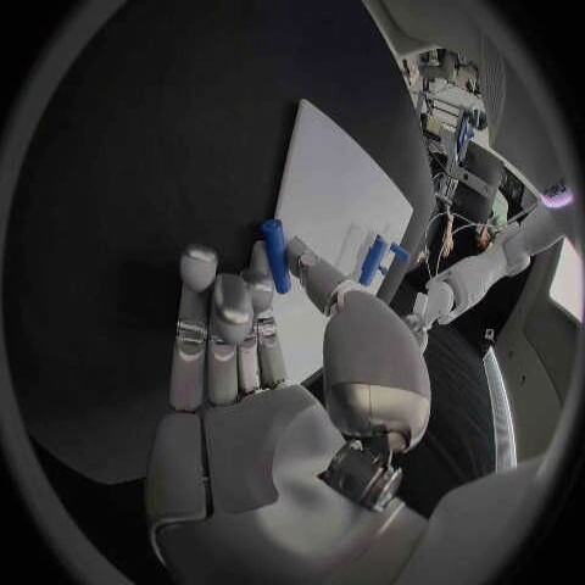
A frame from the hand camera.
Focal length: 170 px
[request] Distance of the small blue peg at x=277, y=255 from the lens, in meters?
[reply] 0.120 m.
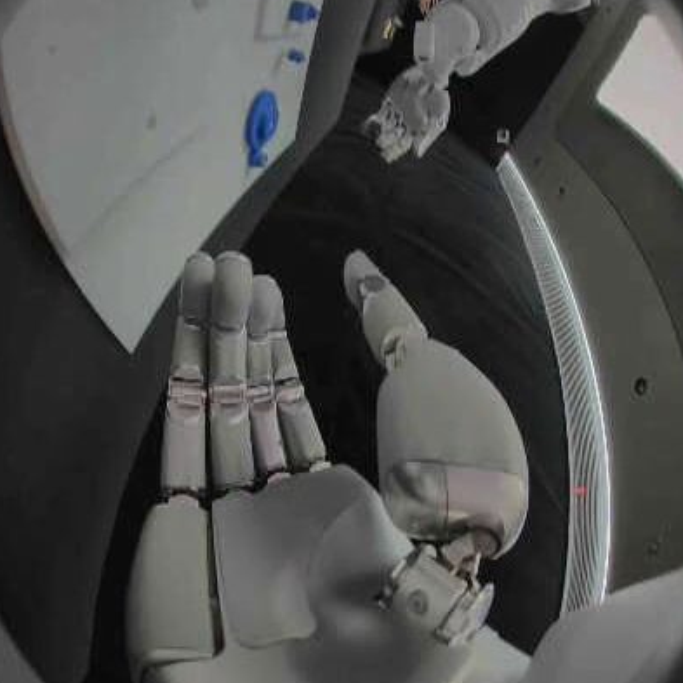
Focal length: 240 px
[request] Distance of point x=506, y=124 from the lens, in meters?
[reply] 1.914 m.
